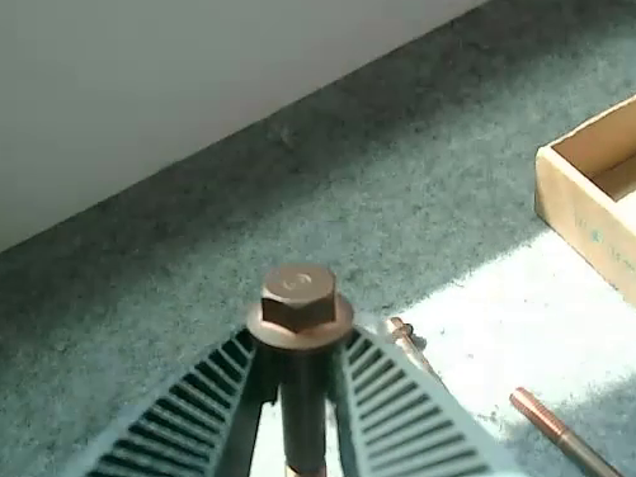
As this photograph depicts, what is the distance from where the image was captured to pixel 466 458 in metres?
0.082

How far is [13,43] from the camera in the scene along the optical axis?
34.0cm

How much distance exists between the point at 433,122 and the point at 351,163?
0.210 ft

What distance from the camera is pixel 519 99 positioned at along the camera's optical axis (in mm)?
394

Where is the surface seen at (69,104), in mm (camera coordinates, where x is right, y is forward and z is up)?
(-166, 379, 89)

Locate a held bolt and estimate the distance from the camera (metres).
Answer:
(297, 305), 0.113 metres

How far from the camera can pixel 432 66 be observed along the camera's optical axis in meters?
0.437

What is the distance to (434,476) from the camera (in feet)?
0.264

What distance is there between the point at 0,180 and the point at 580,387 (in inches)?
14.97

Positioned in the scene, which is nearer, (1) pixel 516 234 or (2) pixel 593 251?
(2) pixel 593 251

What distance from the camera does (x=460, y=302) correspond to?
0.313 meters

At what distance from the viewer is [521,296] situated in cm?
30.7

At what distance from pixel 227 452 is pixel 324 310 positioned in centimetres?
3.4

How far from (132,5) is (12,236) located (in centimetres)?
19.7

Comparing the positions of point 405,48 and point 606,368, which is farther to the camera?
point 405,48

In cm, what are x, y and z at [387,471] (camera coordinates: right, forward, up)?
(1.0, 8.3, -3.3)

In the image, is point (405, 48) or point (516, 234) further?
point (405, 48)

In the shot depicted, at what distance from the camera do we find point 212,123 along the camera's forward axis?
17.13 inches
